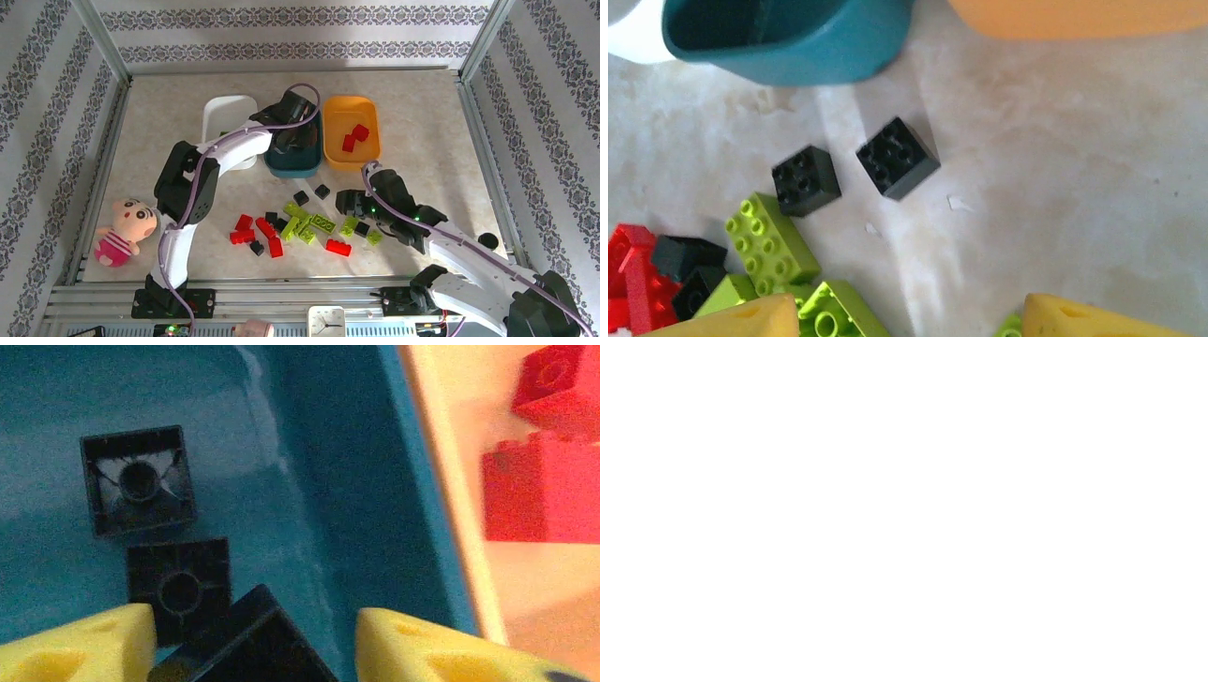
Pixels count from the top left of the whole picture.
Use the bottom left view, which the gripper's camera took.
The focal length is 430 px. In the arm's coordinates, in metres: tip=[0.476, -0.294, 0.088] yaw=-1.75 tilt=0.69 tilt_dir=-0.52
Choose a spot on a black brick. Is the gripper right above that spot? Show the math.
Black brick: pixel (249, 680)
Going straight down, the gripper lands at: (256, 628)
Offset right in the picture ≈ -0.003 m
Offset up in the picture ≈ -0.009 m
Picture right, in the arm's axes = (cos(yaw), sin(yaw)) = (cos(-1.75), sin(-1.75)) = (-0.178, -0.984)
Picture up, in the arm's axes = (-sin(yaw), cos(yaw)) = (0.984, -0.178)
Move = offset right · picture right + offset up · picture up = -0.003 · (-0.178, -0.984) + (-0.009) · (0.984, -0.178) = (-0.008, 0.005) m
New position = tip + move = (0.476, -0.294) + (-0.008, 0.005) = (0.468, -0.289) m
Length of the move = √((-0.008)² + 0.005²) = 0.009 m
Lined up (within 0.02 m)? 0.009 < 0.02, so yes
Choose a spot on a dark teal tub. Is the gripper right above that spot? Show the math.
Dark teal tub: pixel (334, 362)
Going straight down, the gripper lands at: (256, 628)
Offset right in the picture ≈ 0.030 m
Offset up in the picture ≈ 0.076 m
Picture right, in the arm's axes = (cos(yaw), sin(yaw)) = (cos(-1.75), sin(-1.75)) = (-0.178, -0.984)
Picture up, in the arm's axes = (-sin(yaw), cos(yaw)) = (0.984, -0.178)
Move = offset right · picture right + offset up · picture up = 0.030 · (-0.178, -0.984) + 0.076 · (0.984, -0.178) = (0.069, -0.043) m
New position = tip + move = (0.476, -0.294) + (0.069, -0.043) = (0.545, -0.337) m
Length of the move = √(0.069² + (-0.043)²) = 0.081 m
Lined up (within 0.02 m)? 0.081 ≥ 0.02, so no
